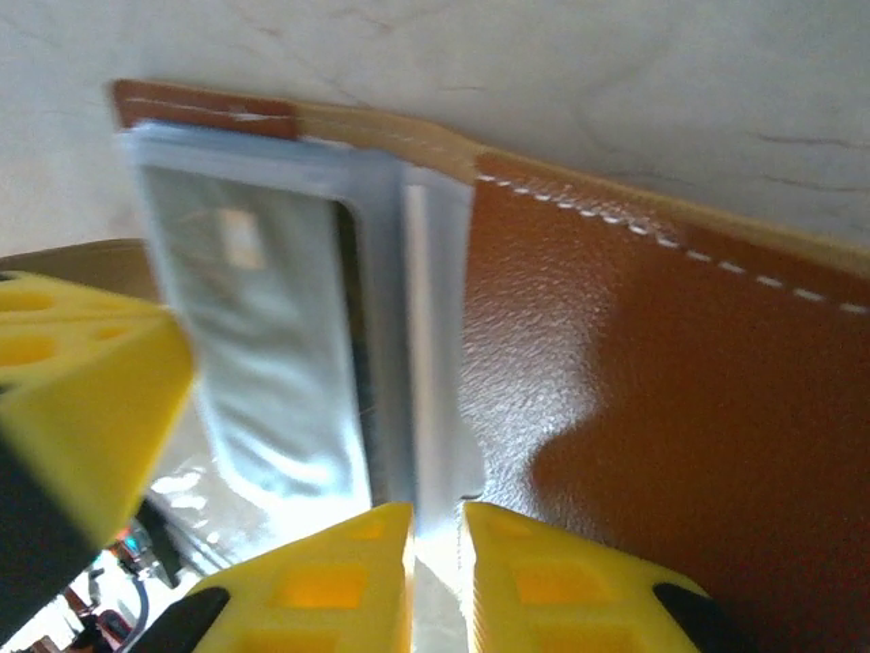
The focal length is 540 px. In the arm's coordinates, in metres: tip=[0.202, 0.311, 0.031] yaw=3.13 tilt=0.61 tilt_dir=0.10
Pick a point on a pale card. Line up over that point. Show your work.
Pale card: at (428, 342)
Where the gripper would land: (474, 485)
Offset right in the picture ≈ -0.011 m
Offset up in the picture ≈ 0.028 m
Picture right, in the arm's axes = (cos(yaw), sin(yaw)) = (cos(3.13), sin(3.13)) = (-1.000, 0.012)
Picture up, in the arm's axes = (-sin(yaw), cos(yaw)) = (-0.012, -1.000)
Move = offset right × picture right + offset up × picture up = -0.011 × (-1.000, 0.012) + 0.028 × (-0.012, -1.000) = (0.011, -0.028) m
Goal = tip + move = (0.202, 0.311) + (0.011, -0.028) = (0.213, 0.283) m
Distance to move = √(0.011² + (-0.028)²) = 0.030 m
Lined up already (within 0.02 m)? 0.030 ≥ 0.02, so no
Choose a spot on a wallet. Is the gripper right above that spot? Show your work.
Wallet: at (653, 382)
Where the gripper would land: (474, 485)
Offset right in the picture ≈ 0.028 m
Offset up in the picture ≈ 0.036 m
Picture right, in the arm's axes = (cos(yaw), sin(yaw)) = (cos(3.13), sin(3.13)) = (-1.000, 0.012)
Picture up, in the arm's axes = (-sin(yaw), cos(yaw)) = (-0.012, -1.000)
Move = offset right × picture right + offset up × picture up = 0.028 × (-1.000, 0.012) + 0.036 × (-0.012, -1.000) = (-0.028, -0.036) m
Goal = tip + move = (0.202, 0.311) + (-0.028, -0.036) = (0.174, 0.275) m
Distance to move = √((-0.028)² + (-0.036)²) = 0.046 m
Lined up (within 0.02 m)? 0.046 ≥ 0.02, so no
